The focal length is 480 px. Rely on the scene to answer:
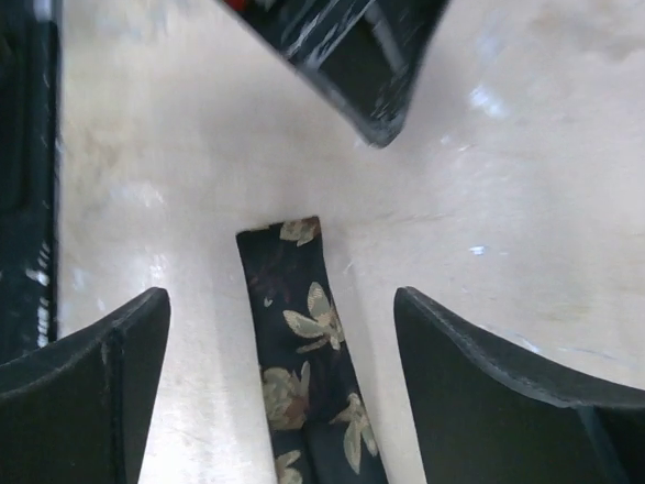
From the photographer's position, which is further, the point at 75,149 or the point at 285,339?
the point at 75,149

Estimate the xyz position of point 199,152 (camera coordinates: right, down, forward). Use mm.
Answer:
(-71, -51, 269)

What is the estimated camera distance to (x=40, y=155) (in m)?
0.27

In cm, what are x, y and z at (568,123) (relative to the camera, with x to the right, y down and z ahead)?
(13.5, -6.5, 27.4)

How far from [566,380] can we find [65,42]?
0.33 meters

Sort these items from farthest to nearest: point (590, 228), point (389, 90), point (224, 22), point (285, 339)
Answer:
1. point (224, 22)
2. point (590, 228)
3. point (285, 339)
4. point (389, 90)

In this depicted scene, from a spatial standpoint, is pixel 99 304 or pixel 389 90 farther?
pixel 99 304

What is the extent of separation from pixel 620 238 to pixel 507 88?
0.10 m

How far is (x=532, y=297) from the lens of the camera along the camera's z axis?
24.8cm

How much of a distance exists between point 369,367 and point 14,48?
0.28 metres

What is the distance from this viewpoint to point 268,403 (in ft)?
0.75

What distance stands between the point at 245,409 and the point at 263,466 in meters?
0.03

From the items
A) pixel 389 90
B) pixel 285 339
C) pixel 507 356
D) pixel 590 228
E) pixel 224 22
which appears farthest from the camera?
pixel 224 22

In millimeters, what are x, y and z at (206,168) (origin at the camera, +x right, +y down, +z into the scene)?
(-66, -41, 267)

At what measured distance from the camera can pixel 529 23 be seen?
291 mm

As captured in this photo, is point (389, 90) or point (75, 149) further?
point (75, 149)

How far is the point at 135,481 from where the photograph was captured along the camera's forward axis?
11.5 centimetres

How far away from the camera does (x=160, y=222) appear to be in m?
0.26

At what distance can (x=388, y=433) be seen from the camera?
9.09 inches

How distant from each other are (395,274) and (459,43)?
0.474 ft

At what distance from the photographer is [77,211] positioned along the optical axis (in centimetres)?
26.1

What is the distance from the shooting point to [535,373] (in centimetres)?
8.3

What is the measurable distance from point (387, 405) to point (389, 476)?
0.03m
